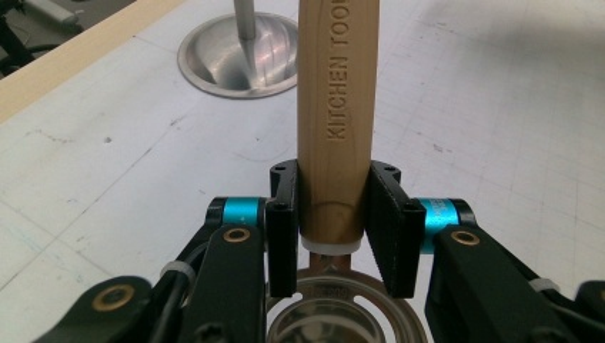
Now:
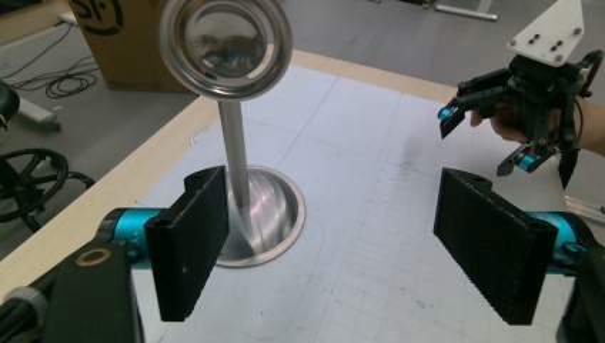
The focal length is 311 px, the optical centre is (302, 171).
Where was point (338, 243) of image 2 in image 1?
hidden
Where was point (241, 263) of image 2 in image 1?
[239, 95]
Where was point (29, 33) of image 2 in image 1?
out of view
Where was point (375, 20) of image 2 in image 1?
out of view
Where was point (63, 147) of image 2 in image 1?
hidden
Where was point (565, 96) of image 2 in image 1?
out of view
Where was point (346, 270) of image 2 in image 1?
hidden
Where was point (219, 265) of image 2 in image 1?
[216, 94]
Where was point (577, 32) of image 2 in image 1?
out of view
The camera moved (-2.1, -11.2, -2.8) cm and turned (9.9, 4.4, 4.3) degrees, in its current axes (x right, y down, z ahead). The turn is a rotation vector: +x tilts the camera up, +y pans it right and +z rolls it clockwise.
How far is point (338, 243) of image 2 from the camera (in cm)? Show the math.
Match in image 1: hidden, so can't triangulate
Depth ≈ 34.8 cm
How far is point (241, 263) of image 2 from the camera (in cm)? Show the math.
Match in image 1: (239, 95)
Lens distortion: small
Corrected for the turn = (239, 95) rotated by (-9.9, -4.4, -4.3) degrees = (212, 155)
Shift in y = 155 - 263 = -108 px
Pixels from centre = 155 - 171 = -16 px
Depth = (focal length × move down - pixels from centre × move ahead) / shift = (311 × (-11.2) - (-16) × (-2.8)) / (-108) = (-3483.2 - 44.8) / (-108) = -3528 / (-108) = 32.7 cm
